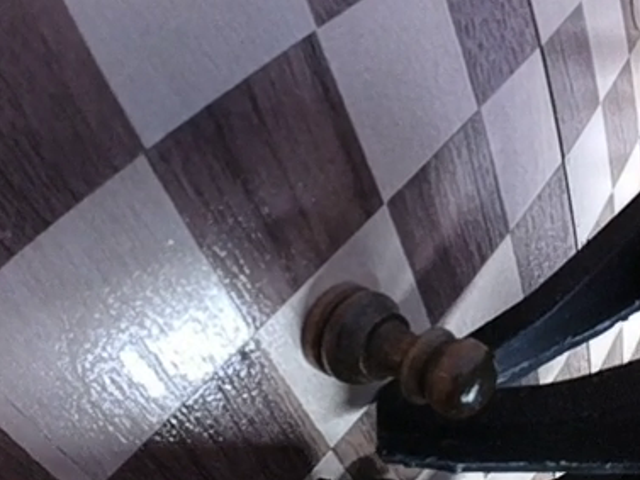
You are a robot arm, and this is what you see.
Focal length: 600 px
So how far away from us is the point at (593, 43) in this picture? Use inches. Use a full sentence.
As far as I can tell, the point at (593, 43) is 5.6 in from the camera.
what depth is the point at (78, 390) at
Use inches. Use a full sentence.
The range from the camera to the point at (78, 390) is 2.6 in.
Quick one: depth of the point at (537, 146)? Use inches. Use a full sentence.
The camera depth at the point at (537, 146) is 5.0 in.
Of the point at (442, 443) and the point at (550, 17), which one is farther from the camera? Use a full sentence.
Between the point at (442, 443) and the point at (550, 17), the one that lies farther from the camera is the point at (550, 17).
I'd like to know the distance between the point at (537, 146) and the point at (359, 7). Use inches. Use a full sentence.
The segment joining the point at (537, 146) and the point at (359, 7) has a length of 2.5 in.
